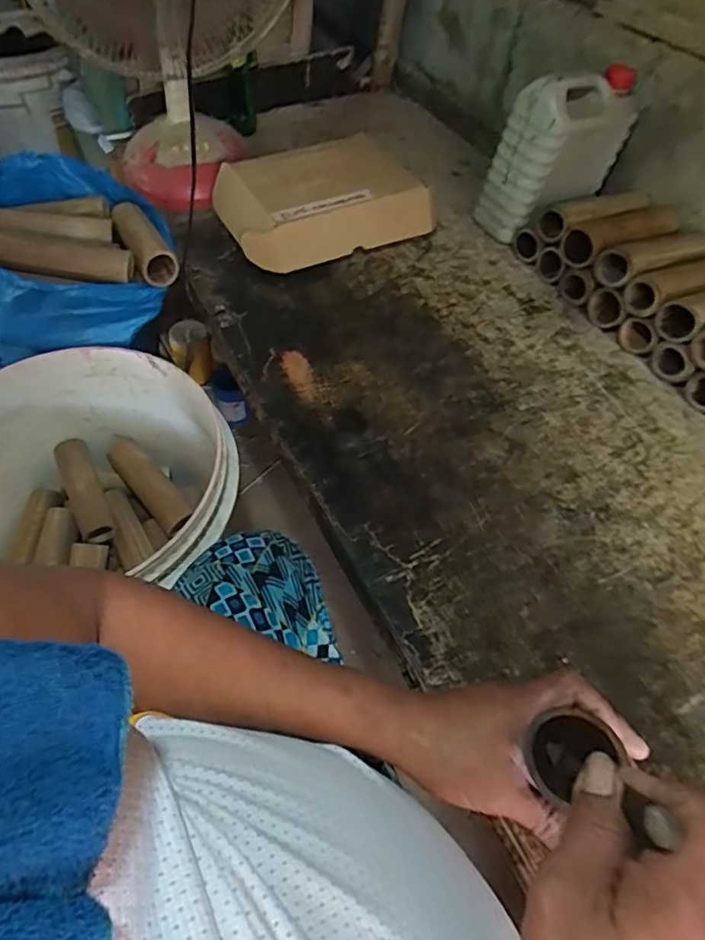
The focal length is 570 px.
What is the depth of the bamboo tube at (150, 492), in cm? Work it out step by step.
Endpoints: (114, 440), (183, 525)
Actual span ≈ 17.3 cm
Span in pixels = √((183 - 114)² + (525 - 440)²) = 109 px
Depth = focal length · actual span / span in pixels = 570 · 17.3 / 109 = 90.5 cm
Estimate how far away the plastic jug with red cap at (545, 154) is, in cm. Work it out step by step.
Endpoints: (588, 74), (507, 245)
Actual span ≈ 29.4 cm
Span in pixels = √((588 - 507)² + (245 - 74)²) = 189 px
Depth = focal length · actual span / span in pixels = 570 · 29.4 / 189 = 88.7 cm
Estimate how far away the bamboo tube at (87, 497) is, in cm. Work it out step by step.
Endpoints: (68, 439), (100, 542)
Actual span ≈ 16.8 cm
Span in pixels = √((100 - 68)² + (542 - 439)²) = 108 px
Depth = focal length · actual span / span in pixels = 570 · 16.8 / 108 = 88.7 cm
